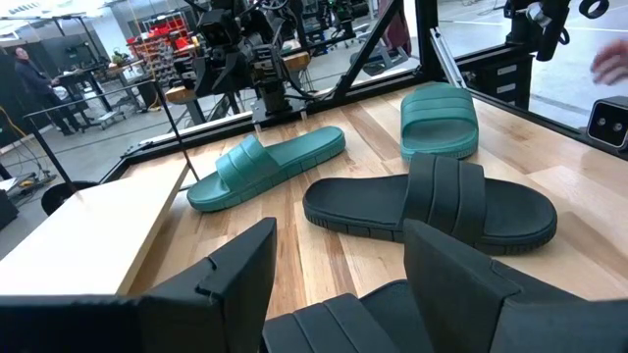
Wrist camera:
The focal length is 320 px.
The ribbed strap @ column 247, row 165 is the target. Does the black strap @ column 445, row 199 need to go farther from the camera or closer to it to reach it? Answer with one word.
farther

Toward which side of the frame must the ribbed strap @ column 247, row 165 be moved to get to the black strap @ column 445, row 199? Say left or right.
right

camera-relative depth of the black slide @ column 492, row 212 versus the ribbed strap @ column 247, row 165: farther or closer?
closer

Toward which side of the frame must the black slide be moved to get to the ribbed strap @ column 247, row 165? Say left or right.
left

Is the ribbed strap @ column 247, row 165 narrow enough to fit between the fingers when they open to 5 centimeters? Return a boolean.
false

